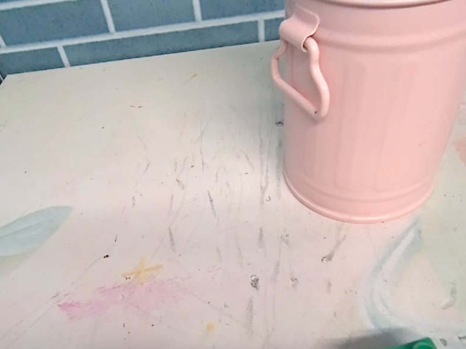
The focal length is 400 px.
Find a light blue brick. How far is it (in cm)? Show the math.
Location: (150, 8)
Edge pixels: (111, 14), (191, 2)
Apparent size = √((191 - 111)² + (14 - 2)²) = 81 px
Real size ≈ 8.5 cm
Depth = focal length × real size / apparent size = 400 × 8.5 / 81 = 42.0 cm
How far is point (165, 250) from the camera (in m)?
0.244
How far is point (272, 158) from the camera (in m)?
0.282
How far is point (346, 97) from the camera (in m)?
0.183
